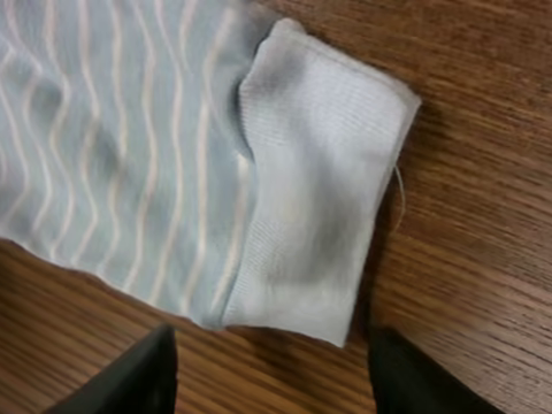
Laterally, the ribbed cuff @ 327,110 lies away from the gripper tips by 1.0 cm to the right.
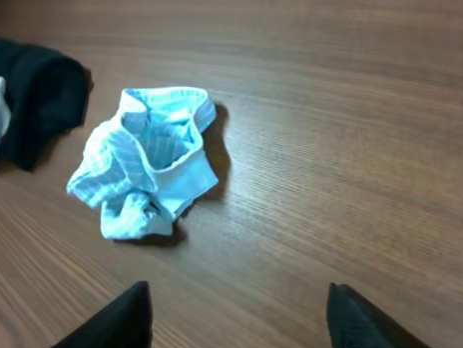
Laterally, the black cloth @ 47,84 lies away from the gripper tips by 25.9 cm to the left.
